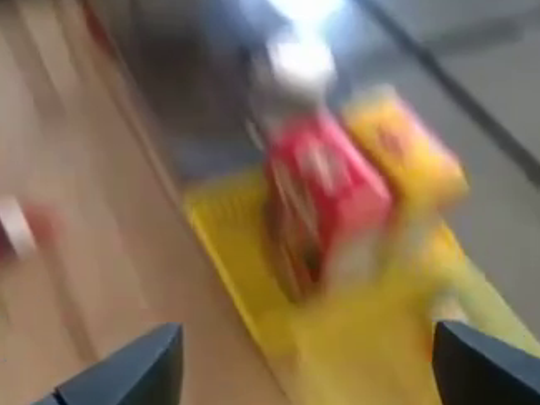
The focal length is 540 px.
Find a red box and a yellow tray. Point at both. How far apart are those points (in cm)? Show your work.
Red box: at (329, 195), depth ≈ 28.0 cm
Yellow tray: at (344, 344), depth ≈ 36.1 cm
Gap in the image plane ≈ 9.2 cm
Depth gap = 36.1 - 28.0 = 8.1 cm
Distance = sqrt(gap in the image plane^2 + depth gap^2) = sqrt(9.2^2 + 8.1^2) = 12.3 cm
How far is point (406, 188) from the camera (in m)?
0.288
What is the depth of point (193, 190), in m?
0.438
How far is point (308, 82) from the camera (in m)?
0.363
